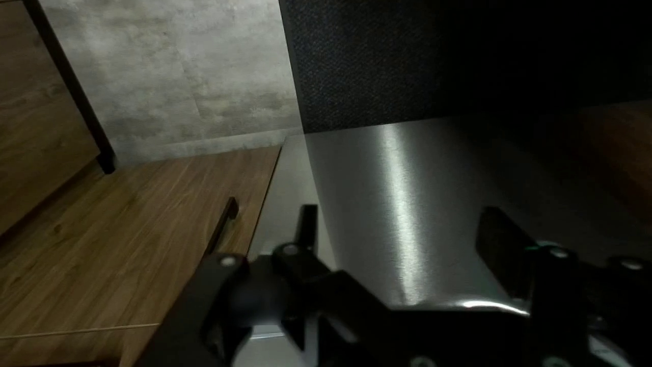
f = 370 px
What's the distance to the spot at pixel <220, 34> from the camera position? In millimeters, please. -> 889
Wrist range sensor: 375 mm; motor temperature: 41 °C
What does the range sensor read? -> The wrist range sensor reads 375 mm.
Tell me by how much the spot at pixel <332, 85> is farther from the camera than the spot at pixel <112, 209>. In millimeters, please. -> 139
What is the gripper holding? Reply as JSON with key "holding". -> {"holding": null}
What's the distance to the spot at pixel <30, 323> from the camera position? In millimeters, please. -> 560
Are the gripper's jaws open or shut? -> Open, spread apart
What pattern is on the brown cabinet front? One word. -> Woodgrain
